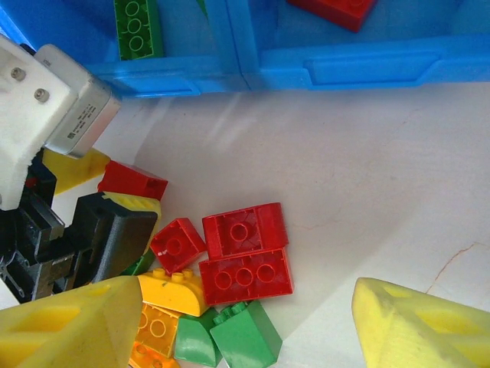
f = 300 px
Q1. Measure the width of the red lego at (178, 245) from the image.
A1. Measured across, the red lego at (178, 245) comes to 0.034 metres.

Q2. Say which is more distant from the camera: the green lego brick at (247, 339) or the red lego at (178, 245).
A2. Between the green lego brick at (247, 339) and the red lego at (178, 245), the greater distance from the camera belongs to the red lego.

